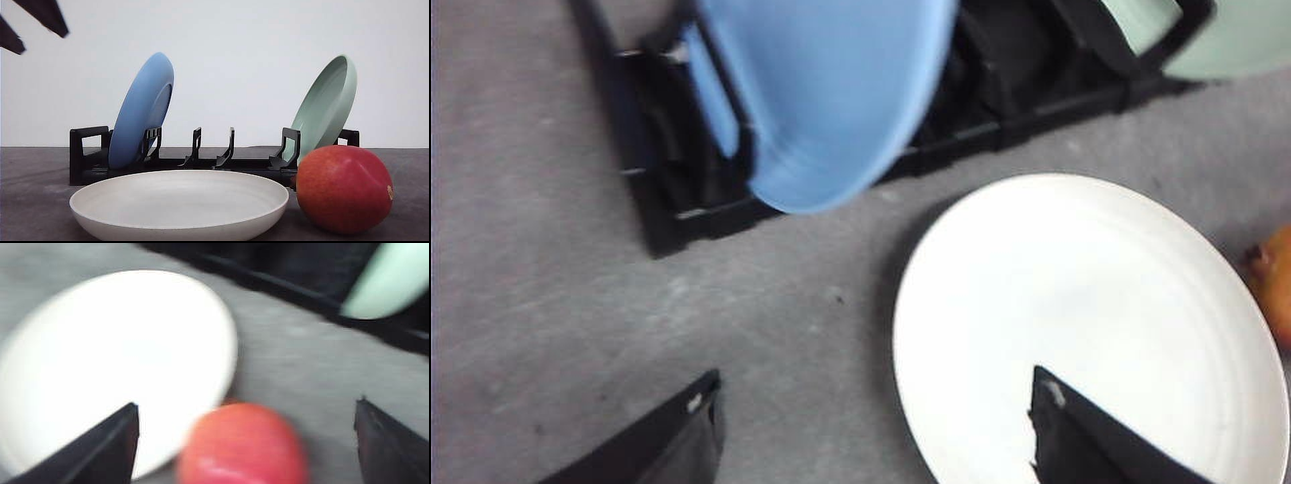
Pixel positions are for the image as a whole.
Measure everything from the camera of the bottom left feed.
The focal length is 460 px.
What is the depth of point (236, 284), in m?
0.431
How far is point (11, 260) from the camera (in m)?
0.515
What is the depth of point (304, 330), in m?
0.388
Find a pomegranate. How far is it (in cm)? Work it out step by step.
Position in the image: (243, 471)
Opposite edges: (178, 481), (306, 465)
Apparent size = sqrt((306 - 178)**2 + (481 - 465)**2) = 129 px
True size ~ 7.7 cm
Distance from the camera = focal length * true size / apparent size = 460 * 7.7 / 129 = 27.5 cm
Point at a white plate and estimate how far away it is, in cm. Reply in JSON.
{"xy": [103, 370], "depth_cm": 39.9}
